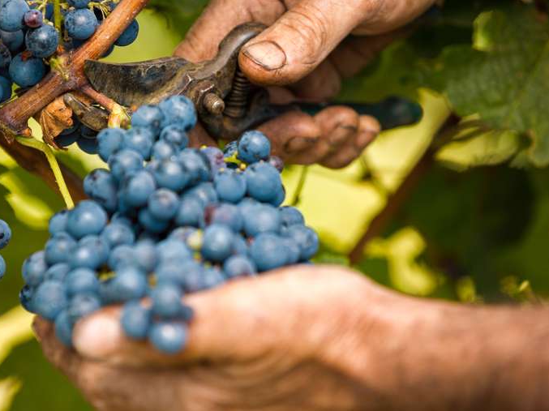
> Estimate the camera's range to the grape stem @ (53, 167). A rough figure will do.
about 55 centimeters
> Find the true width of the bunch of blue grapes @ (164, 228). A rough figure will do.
about 10 centimeters
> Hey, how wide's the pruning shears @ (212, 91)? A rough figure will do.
about 5 centimeters
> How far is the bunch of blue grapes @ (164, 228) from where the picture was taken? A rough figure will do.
about 45 centimeters
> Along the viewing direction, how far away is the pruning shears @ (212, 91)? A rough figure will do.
about 58 centimeters
